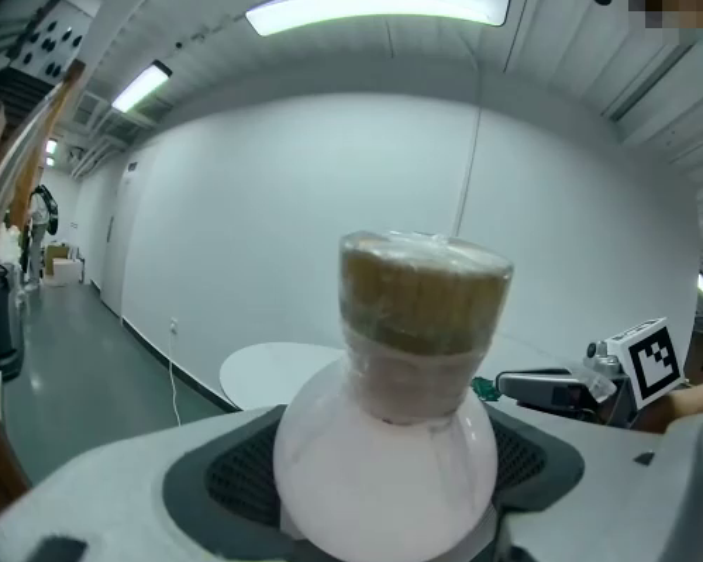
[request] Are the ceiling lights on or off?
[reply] They are on.
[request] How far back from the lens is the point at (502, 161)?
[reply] approx. 815 mm
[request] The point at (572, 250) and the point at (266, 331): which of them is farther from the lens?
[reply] the point at (266, 331)
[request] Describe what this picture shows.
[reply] A wide-angle view of a white-walled room shows a rounded white object with a plastic-wrapped brown and green top close to the camera, a device with a black-and-white square marker at the right, and a corridor with a person in the distance at the left.
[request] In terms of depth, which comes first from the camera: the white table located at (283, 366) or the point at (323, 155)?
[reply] the white table located at (283, 366)
